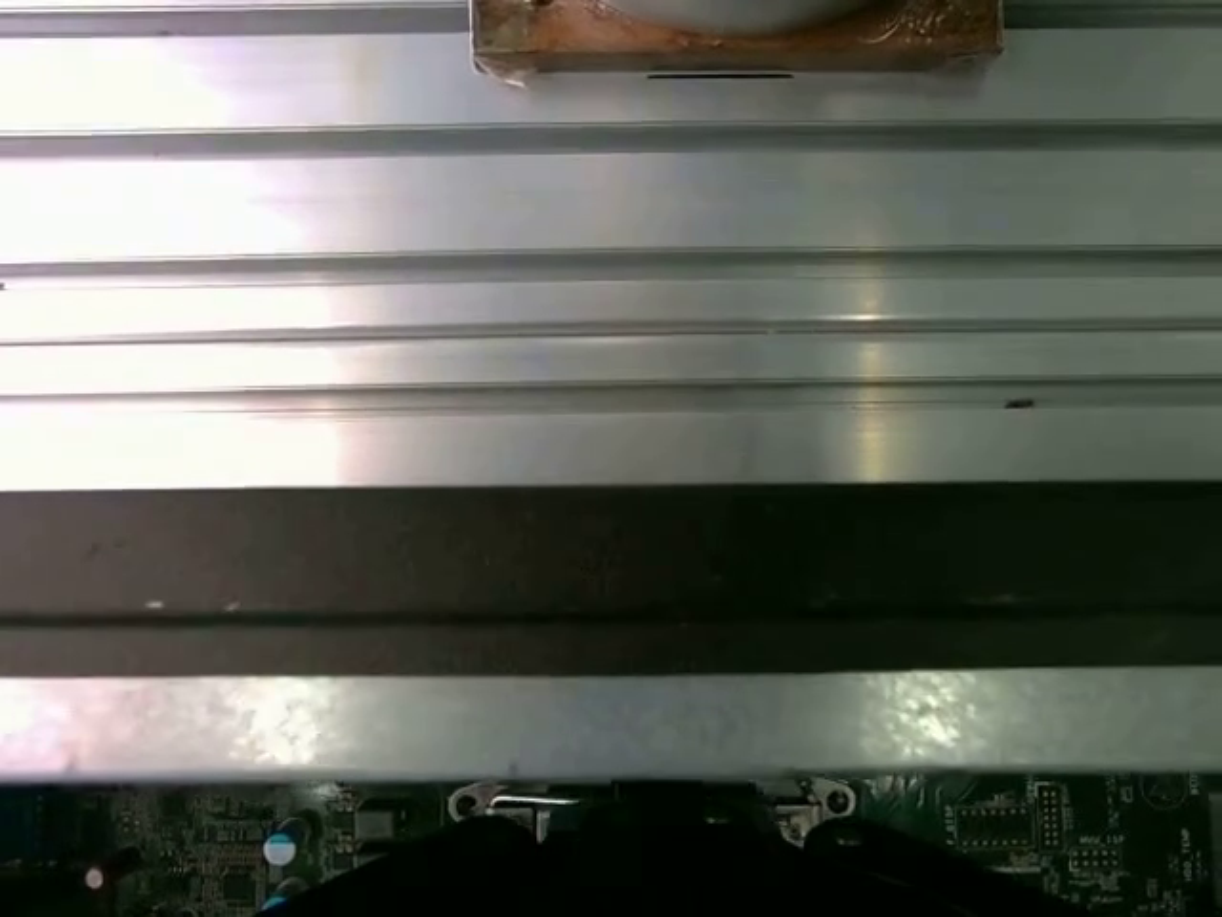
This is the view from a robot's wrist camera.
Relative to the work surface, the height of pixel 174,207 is 0.0 cm.
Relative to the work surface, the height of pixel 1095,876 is 4.0 cm.
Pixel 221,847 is 3.8 cm above the work surface.
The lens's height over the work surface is 23.0 cm.
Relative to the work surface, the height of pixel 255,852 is 3.9 cm.
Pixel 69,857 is 4.0 cm above the work surface.
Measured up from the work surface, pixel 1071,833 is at 3.9 cm.
